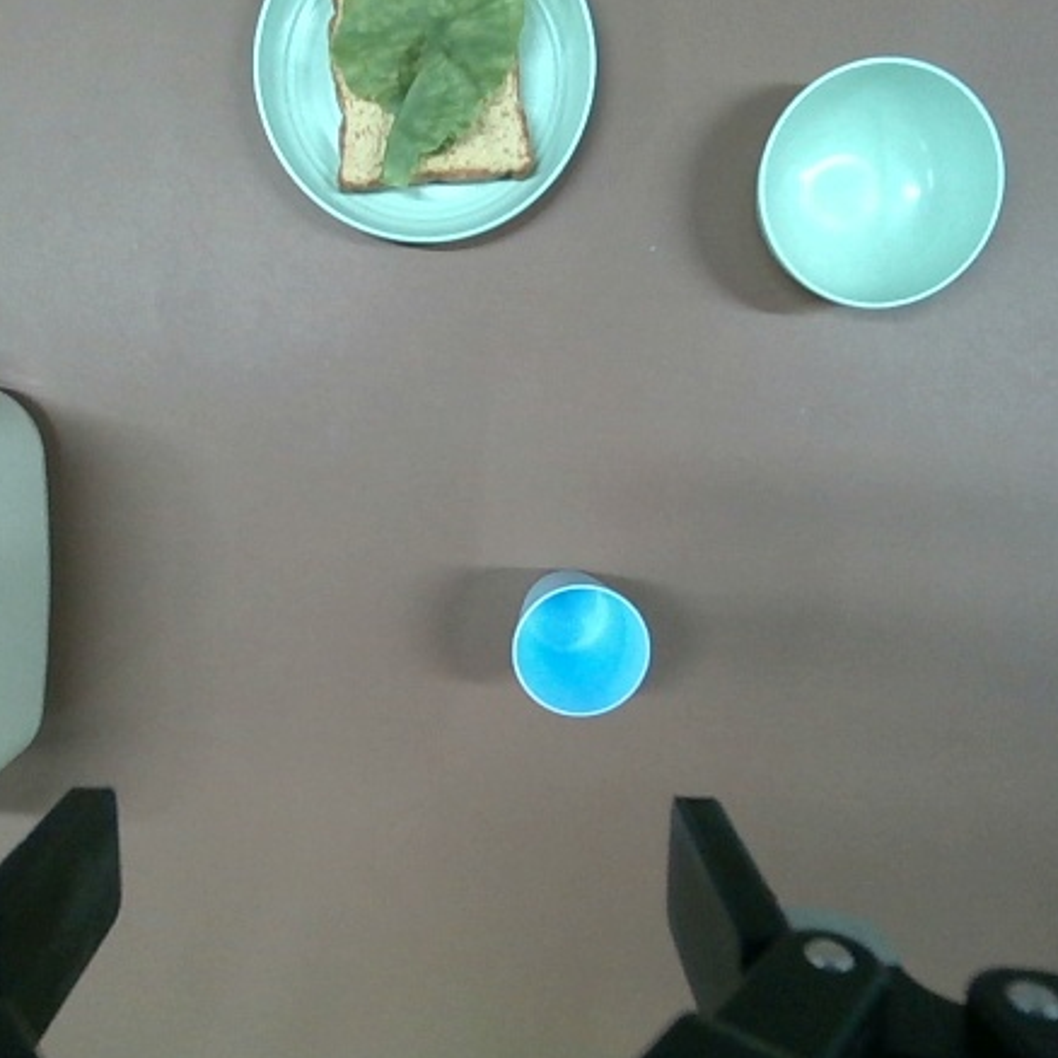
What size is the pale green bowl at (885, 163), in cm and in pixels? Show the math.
Actual span ≈ 13.5 cm
Edges: (881, 59), (881, 307)
Span in the image = 307 - 59 = 248 px
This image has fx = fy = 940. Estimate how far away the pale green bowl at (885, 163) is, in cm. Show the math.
Distance from the camera = focal length × actual span / span in the image = 940 × 13.5 / 248 = 51.2 cm
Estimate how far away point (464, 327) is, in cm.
58.4
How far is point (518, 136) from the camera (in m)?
0.55
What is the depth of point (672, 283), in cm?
57.7
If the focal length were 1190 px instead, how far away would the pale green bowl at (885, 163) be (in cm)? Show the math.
Distance from the camera = focal length × actual span / span in the image = 1190 × 13.5 / 248 = 64.8 cm
